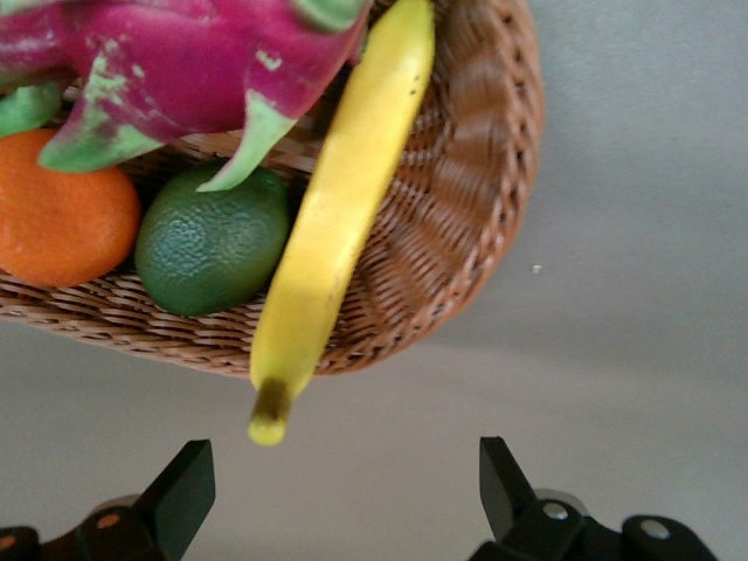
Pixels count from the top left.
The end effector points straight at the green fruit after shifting 6.0 cm to the left and 6.9 cm up.
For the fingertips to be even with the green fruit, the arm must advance 4.2 cm.
